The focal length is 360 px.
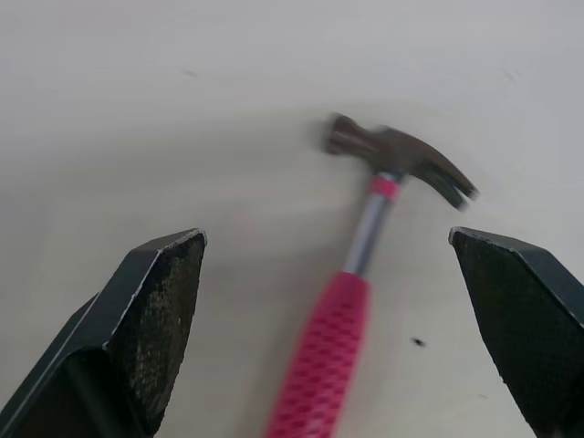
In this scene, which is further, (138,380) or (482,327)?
(482,327)

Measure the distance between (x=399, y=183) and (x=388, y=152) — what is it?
1.8 centimetres

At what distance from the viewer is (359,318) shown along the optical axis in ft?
0.42

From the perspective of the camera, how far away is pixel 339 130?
0.18m

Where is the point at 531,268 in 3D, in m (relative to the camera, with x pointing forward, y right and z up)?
(0.068, 0.046, -0.009)

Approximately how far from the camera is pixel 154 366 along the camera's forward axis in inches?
2.57

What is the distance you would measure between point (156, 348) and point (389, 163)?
136 mm

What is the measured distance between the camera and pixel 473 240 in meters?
0.09

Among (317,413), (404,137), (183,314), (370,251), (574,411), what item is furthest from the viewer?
(404,137)

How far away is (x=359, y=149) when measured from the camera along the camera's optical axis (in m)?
0.18

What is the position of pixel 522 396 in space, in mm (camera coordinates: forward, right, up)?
(69, 46, -35)

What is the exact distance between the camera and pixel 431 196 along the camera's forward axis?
0.554ft

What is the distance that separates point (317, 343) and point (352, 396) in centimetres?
2.2

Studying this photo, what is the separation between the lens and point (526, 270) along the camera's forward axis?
6.8 centimetres

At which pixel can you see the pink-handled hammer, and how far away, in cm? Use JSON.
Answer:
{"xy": [332, 338], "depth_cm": 12.5}

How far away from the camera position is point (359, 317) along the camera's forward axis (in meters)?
0.13

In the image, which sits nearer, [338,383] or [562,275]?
[562,275]

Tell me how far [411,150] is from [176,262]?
0.13 metres
